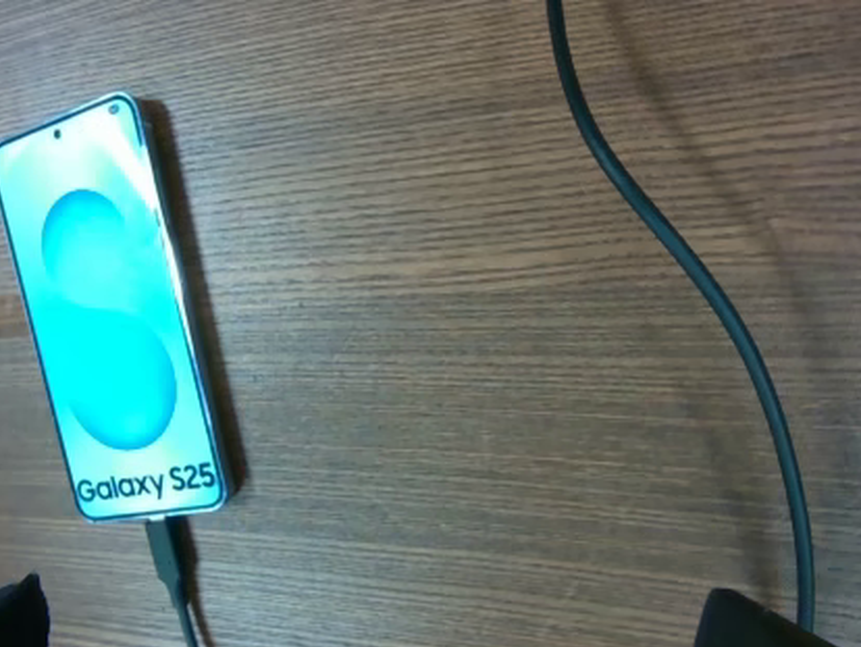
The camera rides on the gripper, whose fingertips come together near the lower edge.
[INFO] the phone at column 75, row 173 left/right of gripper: left
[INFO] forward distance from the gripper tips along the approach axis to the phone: 17.1 centimeters
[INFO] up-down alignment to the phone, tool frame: up by 3.7 centimeters
